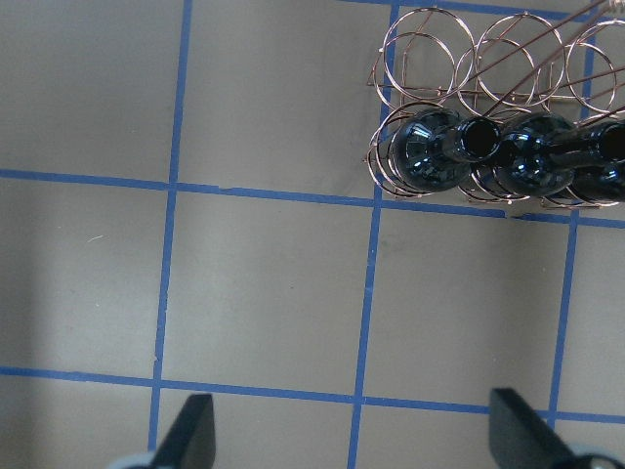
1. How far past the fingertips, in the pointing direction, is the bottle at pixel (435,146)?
19.1 cm.
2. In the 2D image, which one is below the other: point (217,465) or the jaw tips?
Point (217,465).
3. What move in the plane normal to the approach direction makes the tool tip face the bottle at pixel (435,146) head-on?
Right 7.8 cm, up 10.8 cm.
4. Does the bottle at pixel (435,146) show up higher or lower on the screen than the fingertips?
Higher.
